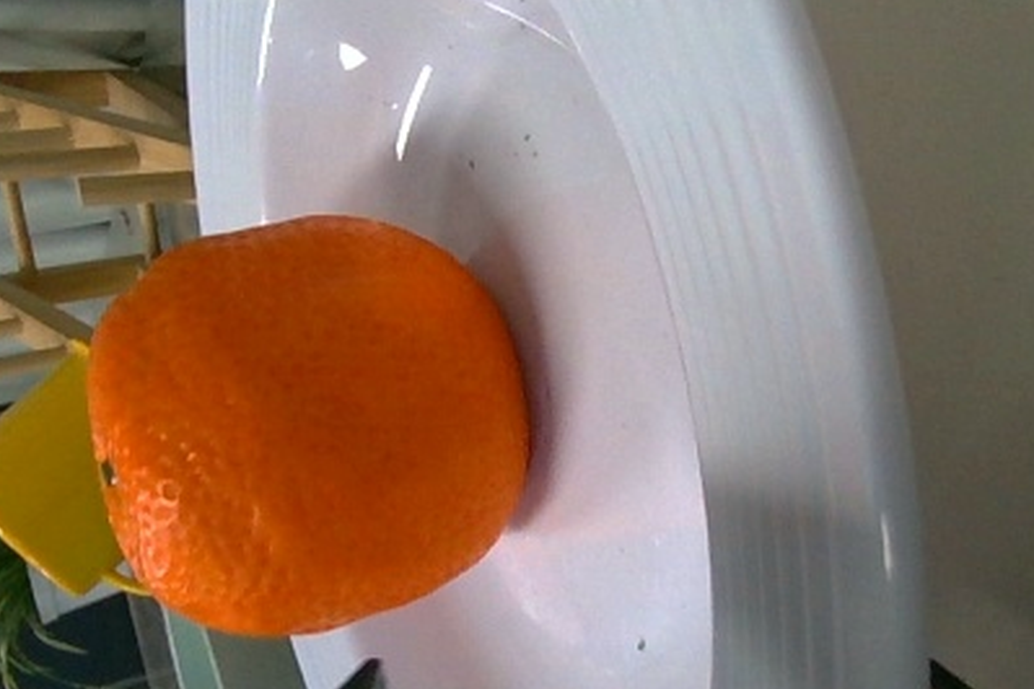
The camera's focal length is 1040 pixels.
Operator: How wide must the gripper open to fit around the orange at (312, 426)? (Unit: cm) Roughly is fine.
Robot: My estimate is 6cm.
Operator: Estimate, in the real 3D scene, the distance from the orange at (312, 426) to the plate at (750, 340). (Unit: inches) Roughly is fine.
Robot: Looks like 3in.
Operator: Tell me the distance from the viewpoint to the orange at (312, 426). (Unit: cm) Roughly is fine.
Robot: 14cm or so.
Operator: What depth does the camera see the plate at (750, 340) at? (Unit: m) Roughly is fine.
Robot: Close to 0.08m.
